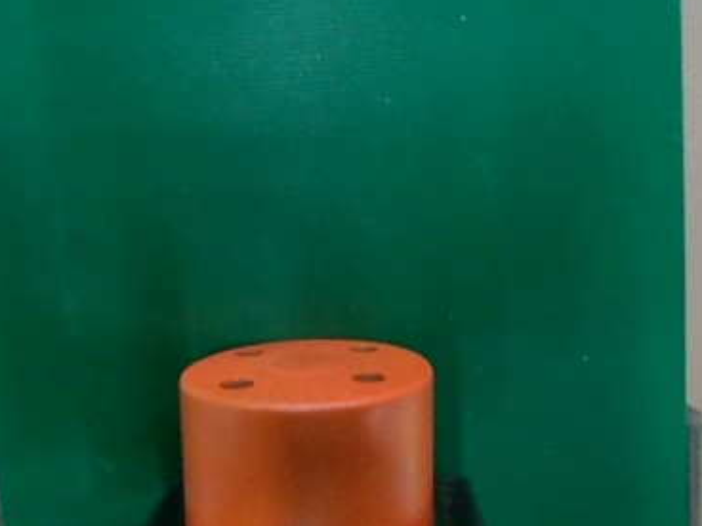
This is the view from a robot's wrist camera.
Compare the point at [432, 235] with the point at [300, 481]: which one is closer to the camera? The point at [300, 481], by the look of it.
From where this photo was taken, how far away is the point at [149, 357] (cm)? 14.5 cm, roughly.
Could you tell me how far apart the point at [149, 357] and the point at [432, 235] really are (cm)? Looks like 6.1 cm.
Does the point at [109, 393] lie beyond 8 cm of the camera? Yes
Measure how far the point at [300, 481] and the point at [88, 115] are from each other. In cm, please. Around 7.6 cm, point to point.
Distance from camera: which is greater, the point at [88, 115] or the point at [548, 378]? The point at [548, 378], by depth.
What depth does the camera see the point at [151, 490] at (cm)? About 15.0 cm.
